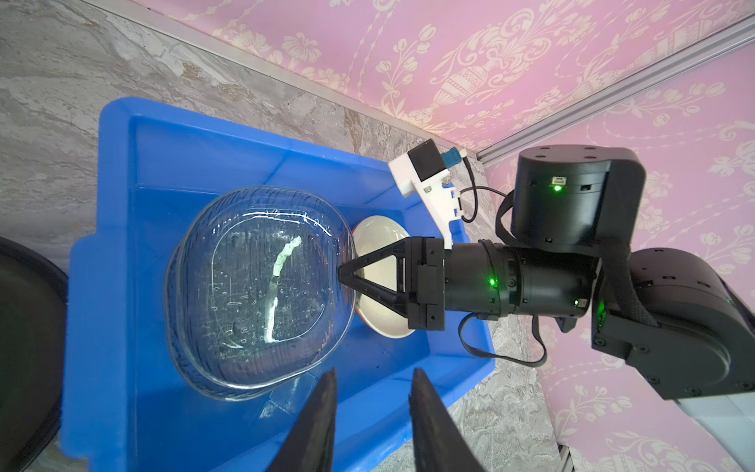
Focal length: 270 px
How far is the blue plastic bin at pixel [158, 146] displaced vertically from the end effector's aim, in the end effector frame?
0.056 metres up
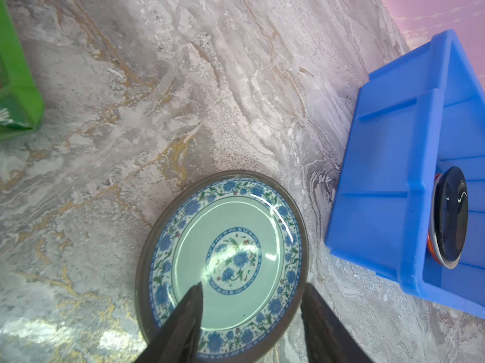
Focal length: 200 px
How far is the blue plastic bin at pixel [425, 125] displaced vertically from the end effector's aim, in the end effector frame?
0.048 metres up
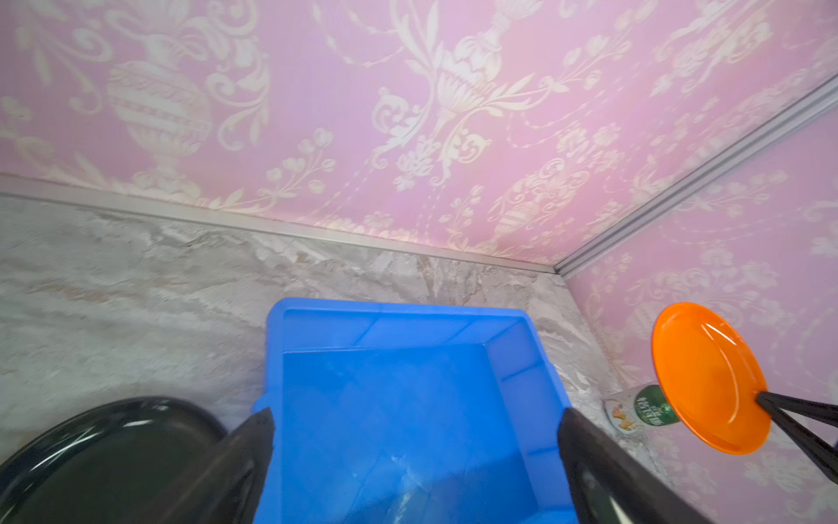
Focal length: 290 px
How far is the black plate at pixel [88, 474] displaced vertically from the end effector's aim, in the end effector frame?
0.142 metres down
